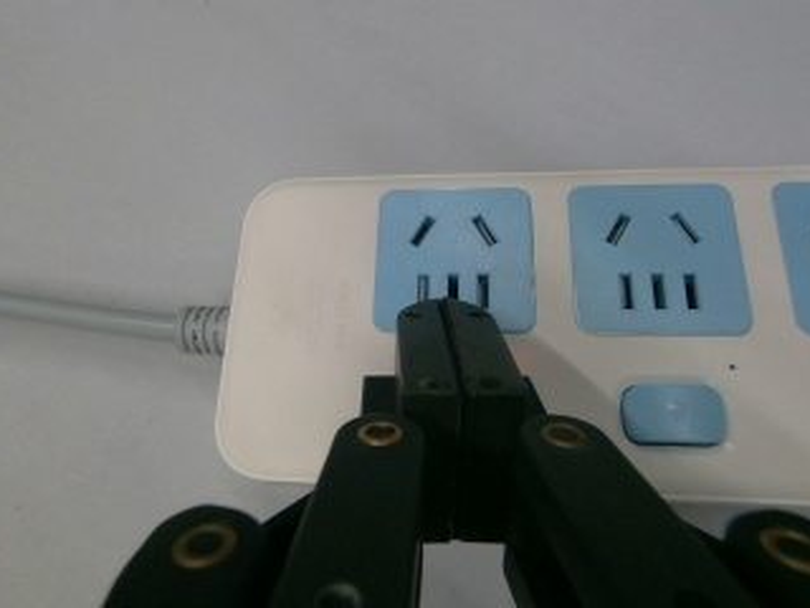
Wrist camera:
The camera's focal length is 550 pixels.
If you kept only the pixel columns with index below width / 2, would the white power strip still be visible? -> no
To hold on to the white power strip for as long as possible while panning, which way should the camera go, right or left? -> right
